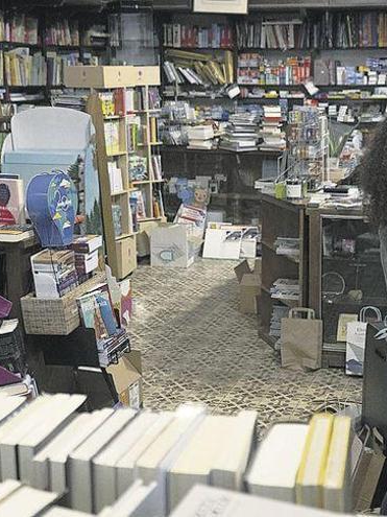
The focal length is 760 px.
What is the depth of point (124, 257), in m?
7.07
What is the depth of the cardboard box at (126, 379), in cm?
413.3
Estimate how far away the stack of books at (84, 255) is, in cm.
364.5
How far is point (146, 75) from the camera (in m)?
7.62
